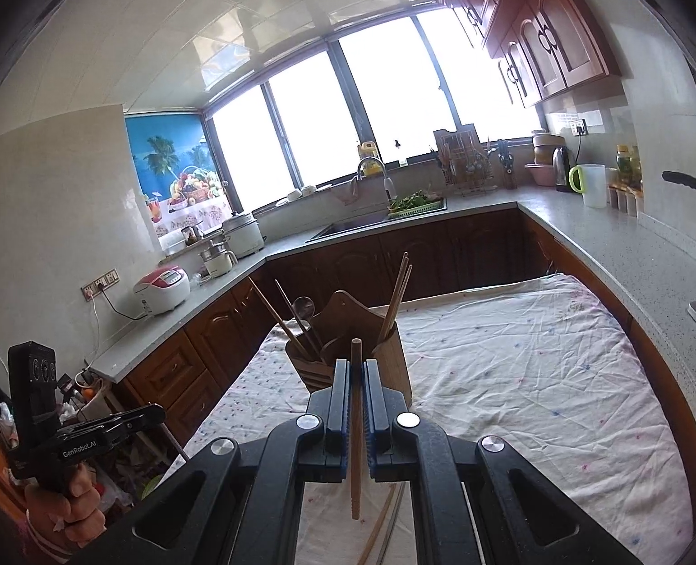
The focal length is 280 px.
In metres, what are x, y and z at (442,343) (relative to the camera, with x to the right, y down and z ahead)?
(0.172, 0.110, 0.476)

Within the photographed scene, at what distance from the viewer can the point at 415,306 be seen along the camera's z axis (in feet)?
2.004

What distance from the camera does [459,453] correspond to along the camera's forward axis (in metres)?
0.065

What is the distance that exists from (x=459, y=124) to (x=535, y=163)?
61.1cm

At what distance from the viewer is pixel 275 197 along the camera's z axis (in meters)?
2.271

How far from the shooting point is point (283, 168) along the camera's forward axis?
6.994 feet

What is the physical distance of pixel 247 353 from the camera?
54.69 inches

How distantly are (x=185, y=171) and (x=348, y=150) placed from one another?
132.3cm

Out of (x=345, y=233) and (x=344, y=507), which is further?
(x=345, y=233)

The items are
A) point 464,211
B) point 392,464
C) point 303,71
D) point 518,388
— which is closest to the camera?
point 392,464

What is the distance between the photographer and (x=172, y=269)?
1.255 meters

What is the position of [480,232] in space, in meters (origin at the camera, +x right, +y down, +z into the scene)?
(0.615, -0.239, 1.178)

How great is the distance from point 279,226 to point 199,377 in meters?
1.401

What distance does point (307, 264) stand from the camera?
61.17 inches

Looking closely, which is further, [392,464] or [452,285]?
[452,285]

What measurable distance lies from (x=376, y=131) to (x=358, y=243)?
3.218 ft

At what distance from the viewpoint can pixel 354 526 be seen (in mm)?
217

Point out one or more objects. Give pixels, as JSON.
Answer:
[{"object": "wooden chopstick", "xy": [356, 436]}]
